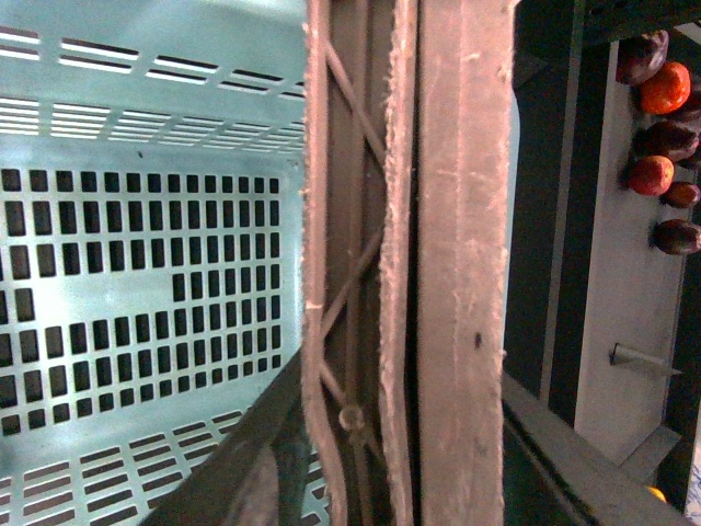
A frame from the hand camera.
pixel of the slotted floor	(x=144, y=285)
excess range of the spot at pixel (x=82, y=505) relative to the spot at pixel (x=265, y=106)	4 centimeters
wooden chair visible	0
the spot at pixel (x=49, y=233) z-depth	27 centimeters
